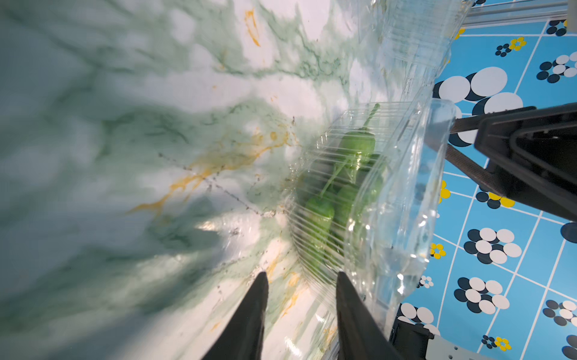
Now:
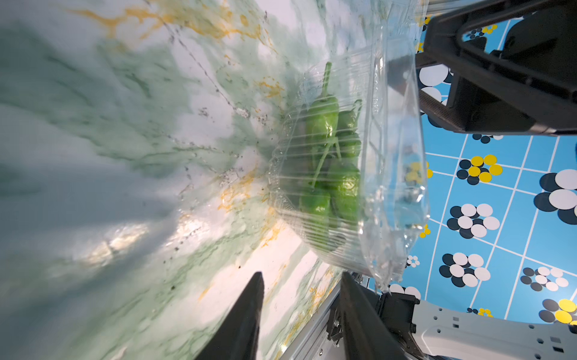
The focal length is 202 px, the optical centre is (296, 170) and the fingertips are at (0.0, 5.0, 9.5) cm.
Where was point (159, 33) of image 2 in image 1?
[199, 189]
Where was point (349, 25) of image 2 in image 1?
[371, 83]
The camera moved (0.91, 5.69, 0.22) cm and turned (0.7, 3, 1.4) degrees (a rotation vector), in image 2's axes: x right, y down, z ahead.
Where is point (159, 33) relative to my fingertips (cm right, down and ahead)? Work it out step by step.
Match in image 1: (199, 189)
Lens distortion: small
Corrected for the turn = (199, 189) rotated by (-0.7, -3, -1.4) degrees = (186, 195)
Disparity in y = 195 - 33 = 162 px
Pixels from centre = 195 - 170 = 25 px
Depth = (focal length × move down - pixels from centre × move ahead) / disparity = (202 × 5.69 - 25 × 0.22) / 162 = (1149.38 - 5.5) / 162 = 1143.88 / 162 = 7.1 cm
Right of the camera ≈ -4.8 cm
Down from the camera ≈ -4.5 cm
Offset = (right, down, depth) - fingertips = (-4.8, -4.5, 7.1) - (0.0, 5.0, 9.5) = (-4.8, -9.5, -2.4) cm
Between the fingers? no
